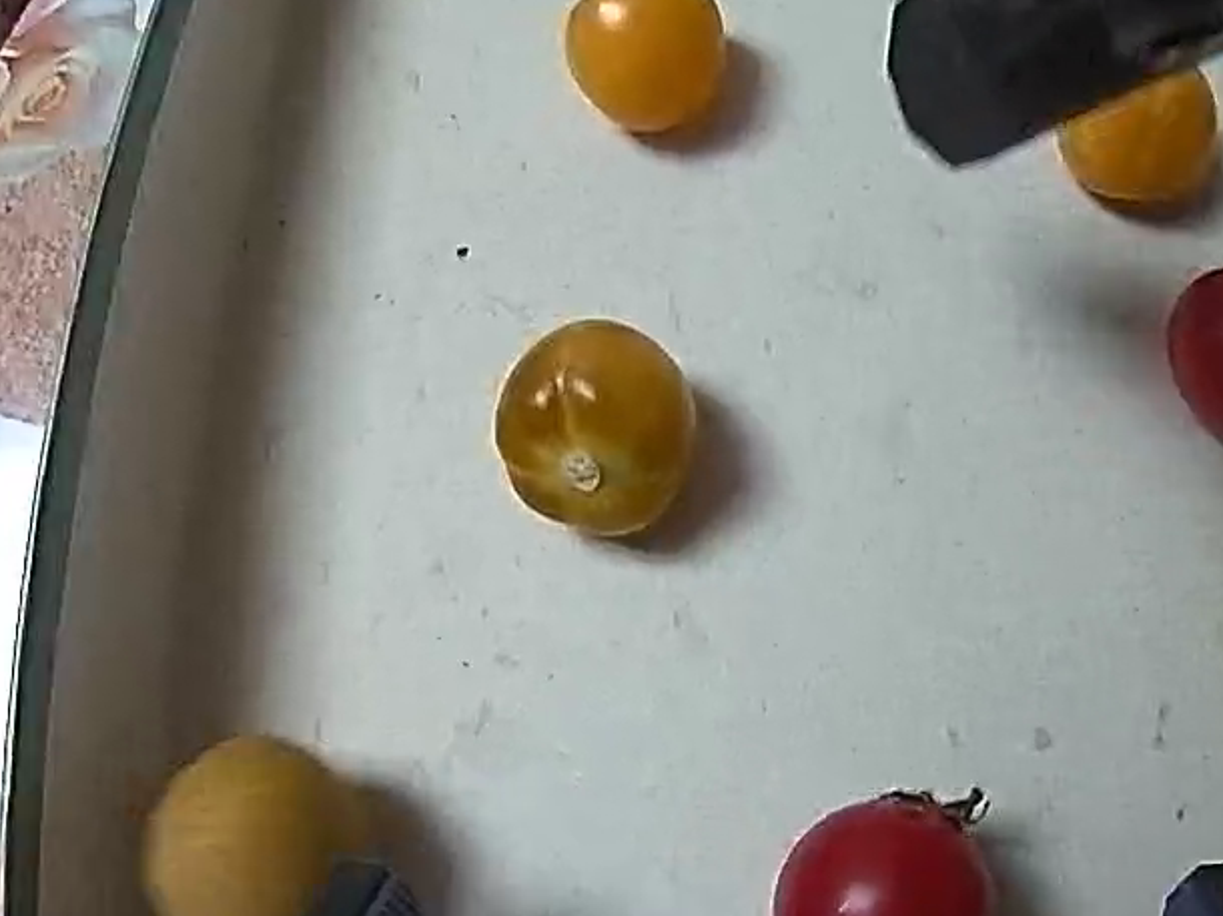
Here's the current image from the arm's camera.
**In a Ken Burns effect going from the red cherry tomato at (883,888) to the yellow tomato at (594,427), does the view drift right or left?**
left

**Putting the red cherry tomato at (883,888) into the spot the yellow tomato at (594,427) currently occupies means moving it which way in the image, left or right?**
left

